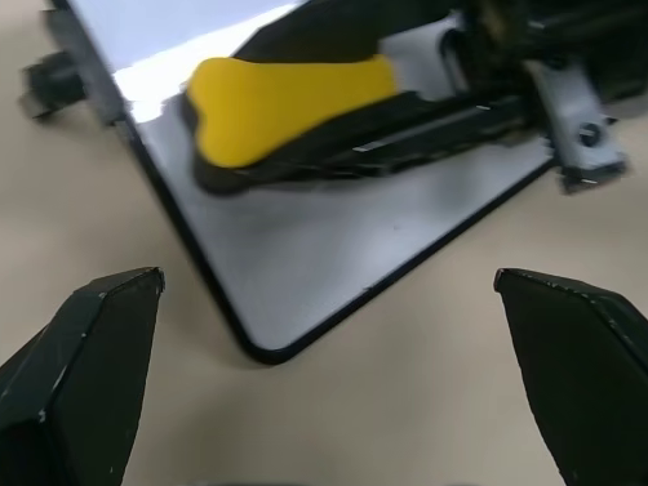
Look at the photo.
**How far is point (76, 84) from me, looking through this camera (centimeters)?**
13.0 centimeters

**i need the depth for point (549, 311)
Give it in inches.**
3.5 inches

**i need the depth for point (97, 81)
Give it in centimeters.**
13.3 centimeters

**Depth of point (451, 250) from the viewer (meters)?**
0.198 meters

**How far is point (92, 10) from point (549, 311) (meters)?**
0.136 meters

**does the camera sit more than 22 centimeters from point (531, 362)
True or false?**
false

